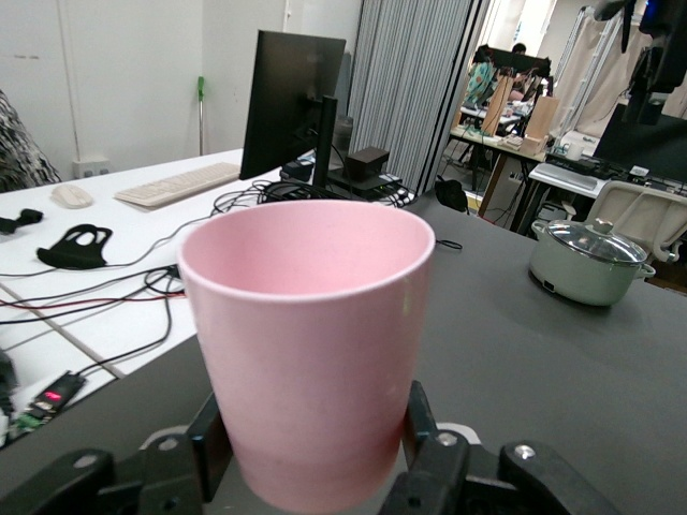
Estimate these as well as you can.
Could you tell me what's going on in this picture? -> A black gripper is around a pink cup above a dark grey table, with a lidded pot to the right and desks with monitors and cables in the background.
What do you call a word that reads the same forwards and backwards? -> A word that reads the same in both directions is called a palindrome.
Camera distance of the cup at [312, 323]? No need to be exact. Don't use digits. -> eighty-six millimetres
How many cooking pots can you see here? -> There is one cooking pot.
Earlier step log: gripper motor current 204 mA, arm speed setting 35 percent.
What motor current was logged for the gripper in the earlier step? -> The gripper motor current was logged as 204 mA.
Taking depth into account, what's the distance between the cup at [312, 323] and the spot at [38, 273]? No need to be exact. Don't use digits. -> eight hundred eighty-one millimetres
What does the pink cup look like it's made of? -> Smooth plastic, by the look of it.
